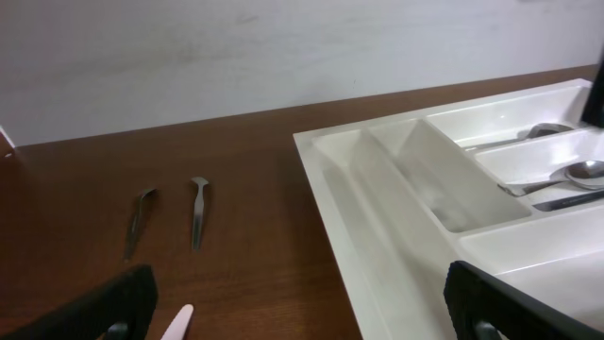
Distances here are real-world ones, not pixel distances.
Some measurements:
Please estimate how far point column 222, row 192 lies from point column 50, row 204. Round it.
About 0.25 meters.

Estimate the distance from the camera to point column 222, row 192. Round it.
About 0.41 meters.

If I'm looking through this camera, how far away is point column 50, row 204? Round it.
About 0.42 meters.

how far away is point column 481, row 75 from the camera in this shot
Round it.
About 0.61 meters.

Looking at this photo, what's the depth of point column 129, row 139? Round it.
About 0.57 meters.

